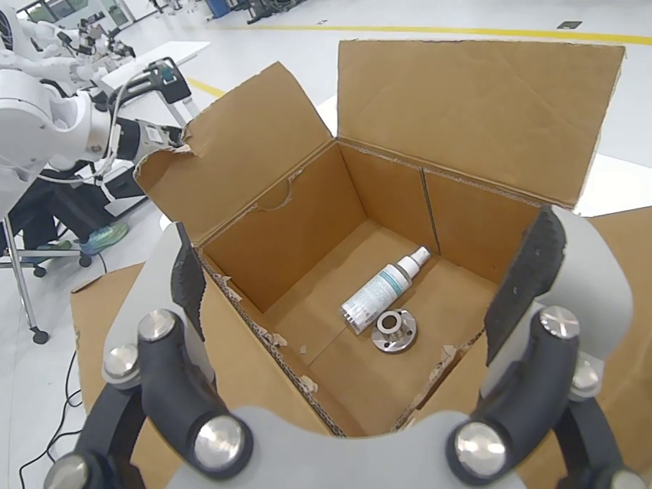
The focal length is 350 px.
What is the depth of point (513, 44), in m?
0.266
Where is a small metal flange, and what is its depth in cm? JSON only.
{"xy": [395, 331], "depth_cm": 38.7}
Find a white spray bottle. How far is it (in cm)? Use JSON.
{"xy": [384, 286], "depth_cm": 42.1}
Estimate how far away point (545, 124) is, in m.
0.261
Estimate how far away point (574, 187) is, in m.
0.254
